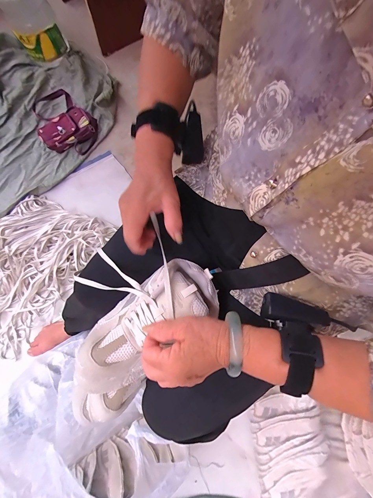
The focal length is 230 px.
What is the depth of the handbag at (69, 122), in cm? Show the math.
Edge pixels: (34, 102), (87, 152)
Actual size ~ 27.1 cm
Apparent size = sqrt((87 - 34)**2 + (152 - 102)**2) = 73 px
Distance = focal length * actual size / apparent size = 230 * 27.1 / 73 = 85.4 cm
